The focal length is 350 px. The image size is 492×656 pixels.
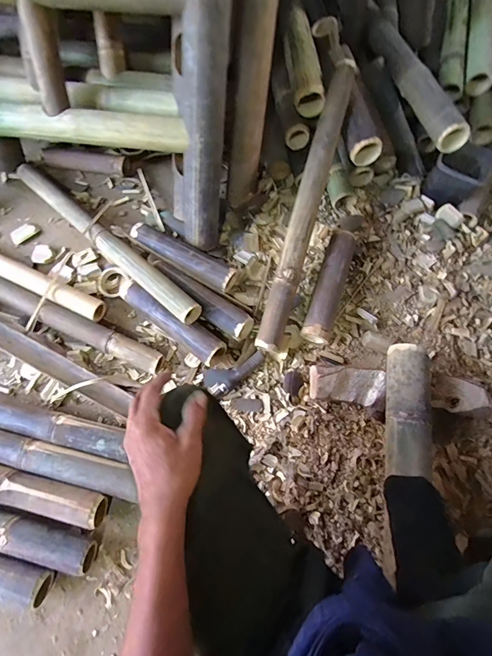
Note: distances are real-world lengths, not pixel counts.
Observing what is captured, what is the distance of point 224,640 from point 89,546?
350mm

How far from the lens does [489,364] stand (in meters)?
0.731

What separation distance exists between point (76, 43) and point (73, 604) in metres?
1.150

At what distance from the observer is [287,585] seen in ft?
1.264

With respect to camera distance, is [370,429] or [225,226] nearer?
[370,429]

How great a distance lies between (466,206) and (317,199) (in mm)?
375

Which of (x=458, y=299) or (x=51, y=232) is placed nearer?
(x=458, y=299)

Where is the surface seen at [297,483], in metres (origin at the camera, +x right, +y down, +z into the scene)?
(0.093, 0.283, 0.646)

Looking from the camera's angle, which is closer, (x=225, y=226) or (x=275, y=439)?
(x=275, y=439)

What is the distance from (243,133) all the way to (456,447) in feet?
2.549

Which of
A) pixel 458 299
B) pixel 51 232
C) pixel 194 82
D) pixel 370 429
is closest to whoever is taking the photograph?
pixel 194 82

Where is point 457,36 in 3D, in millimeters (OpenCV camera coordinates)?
(573, -792, 925)

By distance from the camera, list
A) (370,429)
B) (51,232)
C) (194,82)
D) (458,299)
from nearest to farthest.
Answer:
1. (194,82)
2. (370,429)
3. (458,299)
4. (51,232)

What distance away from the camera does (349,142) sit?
0.754 meters

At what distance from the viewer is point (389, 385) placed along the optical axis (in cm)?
64.4

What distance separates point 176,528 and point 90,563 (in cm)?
36.2

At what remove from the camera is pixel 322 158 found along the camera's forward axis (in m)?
0.711

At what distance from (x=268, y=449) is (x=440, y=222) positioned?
0.655m

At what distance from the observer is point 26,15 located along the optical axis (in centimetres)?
56.1

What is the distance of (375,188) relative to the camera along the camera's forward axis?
2.894 feet

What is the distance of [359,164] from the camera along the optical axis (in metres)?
0.769

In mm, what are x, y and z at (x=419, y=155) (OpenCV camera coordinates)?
(437, -438, 870)

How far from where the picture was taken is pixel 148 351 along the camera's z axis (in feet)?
2.300
